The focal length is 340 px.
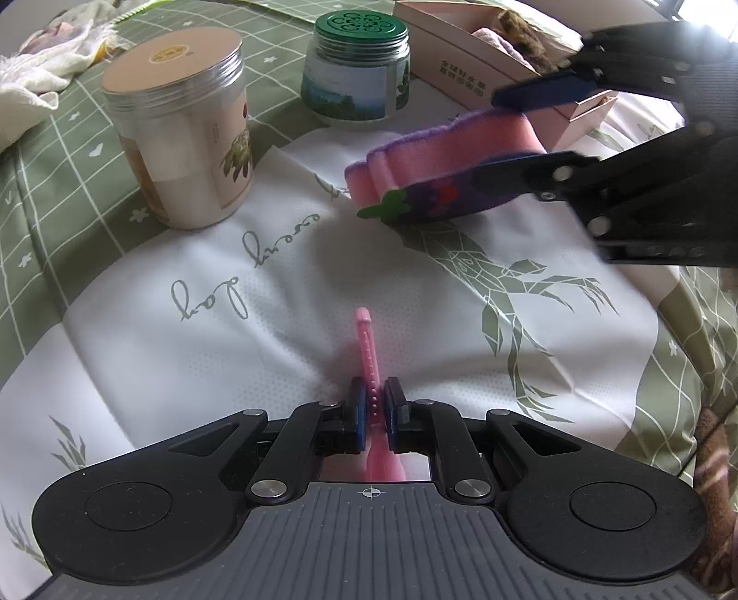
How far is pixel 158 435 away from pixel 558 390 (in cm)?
20.3

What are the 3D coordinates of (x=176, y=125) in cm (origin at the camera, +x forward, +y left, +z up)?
(11.8, 8.5, 7.8)

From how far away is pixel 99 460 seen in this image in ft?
0.383

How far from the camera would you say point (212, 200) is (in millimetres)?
168

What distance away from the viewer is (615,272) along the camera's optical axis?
0.680 feet

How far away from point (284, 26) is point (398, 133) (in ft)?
0.786

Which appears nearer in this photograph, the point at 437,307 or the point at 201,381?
the point at 201,381

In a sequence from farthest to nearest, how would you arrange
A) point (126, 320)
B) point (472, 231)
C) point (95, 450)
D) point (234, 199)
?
point (472, 231) > point (234, 199) > point (126, 320) > point (95, 450)

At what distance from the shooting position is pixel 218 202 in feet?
0.565

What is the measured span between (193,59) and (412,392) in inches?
7.18

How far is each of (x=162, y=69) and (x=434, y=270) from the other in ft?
0.556

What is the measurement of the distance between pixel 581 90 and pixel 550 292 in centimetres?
12.0

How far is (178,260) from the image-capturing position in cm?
16.8

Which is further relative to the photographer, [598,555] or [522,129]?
[522,129]

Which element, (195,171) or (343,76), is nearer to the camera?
(195,171)

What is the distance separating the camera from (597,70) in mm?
100

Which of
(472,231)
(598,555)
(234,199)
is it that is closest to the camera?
(598,555)

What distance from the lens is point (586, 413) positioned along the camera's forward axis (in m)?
0.161

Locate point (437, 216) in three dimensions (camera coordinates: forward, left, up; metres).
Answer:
(0.189, -0.037, 0.050)

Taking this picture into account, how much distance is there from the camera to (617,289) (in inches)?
7.90

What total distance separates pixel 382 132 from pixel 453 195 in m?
0.101

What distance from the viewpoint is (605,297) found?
195 millimetres

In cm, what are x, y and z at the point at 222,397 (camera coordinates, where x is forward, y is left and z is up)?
(14.3, 6.8, -4.2)
